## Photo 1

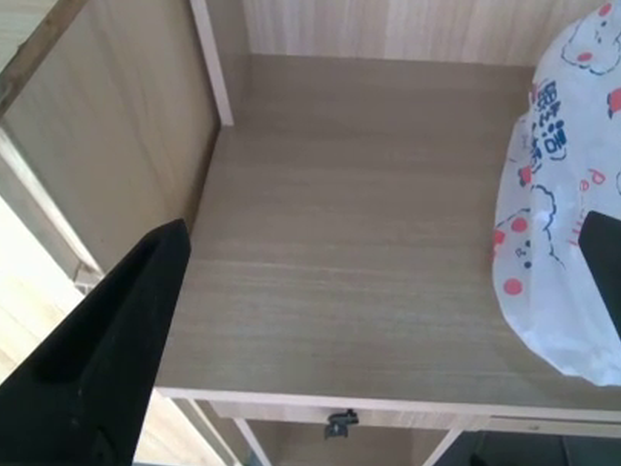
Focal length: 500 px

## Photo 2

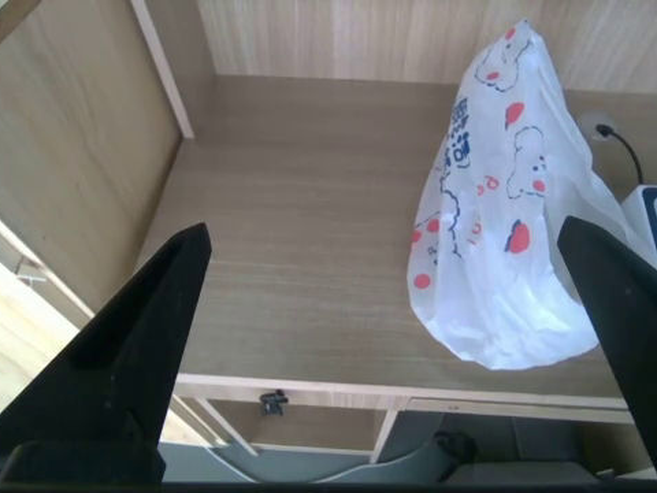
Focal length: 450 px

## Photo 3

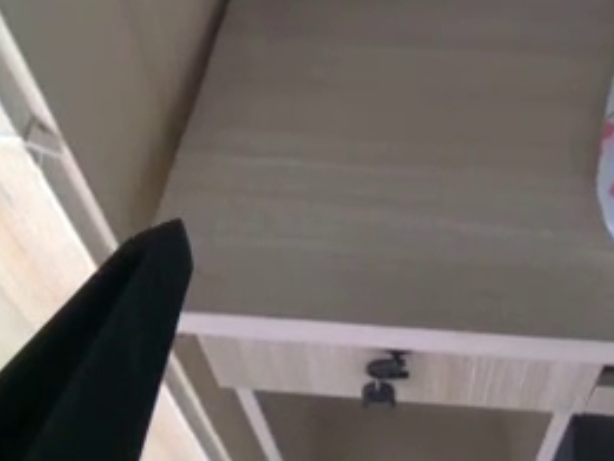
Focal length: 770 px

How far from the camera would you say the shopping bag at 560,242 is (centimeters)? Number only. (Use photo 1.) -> 43.6
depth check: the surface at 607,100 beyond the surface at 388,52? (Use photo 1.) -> Nope
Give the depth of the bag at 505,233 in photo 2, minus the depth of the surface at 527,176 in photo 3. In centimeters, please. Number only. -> -16.6
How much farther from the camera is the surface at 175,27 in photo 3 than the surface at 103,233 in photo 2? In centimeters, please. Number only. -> 13.4
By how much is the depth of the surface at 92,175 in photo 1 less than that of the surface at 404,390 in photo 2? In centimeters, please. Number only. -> 5.8
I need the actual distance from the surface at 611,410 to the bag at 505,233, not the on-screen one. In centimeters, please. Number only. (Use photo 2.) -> 22.3
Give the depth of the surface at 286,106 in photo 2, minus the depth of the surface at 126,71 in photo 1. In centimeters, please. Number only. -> 25.8
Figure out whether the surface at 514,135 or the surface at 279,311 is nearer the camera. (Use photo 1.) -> surface at 279,311
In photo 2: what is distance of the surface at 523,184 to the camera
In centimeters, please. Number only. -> 39.0
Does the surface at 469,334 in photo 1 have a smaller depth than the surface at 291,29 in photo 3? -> Yep
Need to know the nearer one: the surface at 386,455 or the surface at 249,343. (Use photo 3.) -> surface at 249,343
